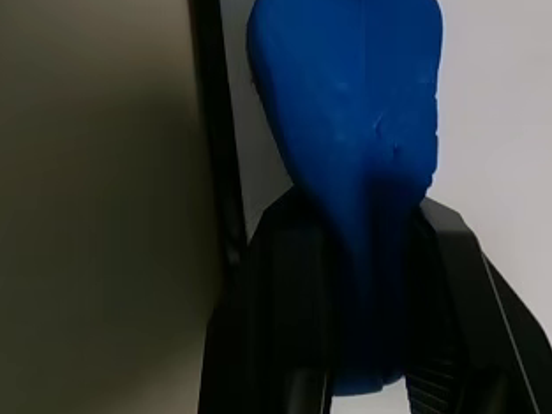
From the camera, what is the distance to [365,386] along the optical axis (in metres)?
0.116

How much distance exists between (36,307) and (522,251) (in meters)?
0.102

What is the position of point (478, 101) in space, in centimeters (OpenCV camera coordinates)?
(4.4, -2.3, 14.7)

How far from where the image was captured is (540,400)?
8.1 centimetres

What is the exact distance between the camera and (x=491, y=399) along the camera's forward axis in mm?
85

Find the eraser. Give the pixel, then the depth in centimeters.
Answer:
[350, 106], 11.8 centimeters

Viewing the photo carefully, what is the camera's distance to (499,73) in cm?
14.6

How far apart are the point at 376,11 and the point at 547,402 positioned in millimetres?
70

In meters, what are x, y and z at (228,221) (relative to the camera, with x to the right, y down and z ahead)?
(-0.010, 0.003, 0.153)

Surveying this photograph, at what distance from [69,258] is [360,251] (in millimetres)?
63

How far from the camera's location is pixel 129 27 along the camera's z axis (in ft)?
0.477

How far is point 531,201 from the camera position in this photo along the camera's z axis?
148 mm

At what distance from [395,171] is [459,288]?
2.8cm

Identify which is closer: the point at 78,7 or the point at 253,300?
the point at 253,300

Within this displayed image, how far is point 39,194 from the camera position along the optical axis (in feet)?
0.464

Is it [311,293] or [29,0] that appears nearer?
[311,293]

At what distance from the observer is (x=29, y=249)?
0.142m
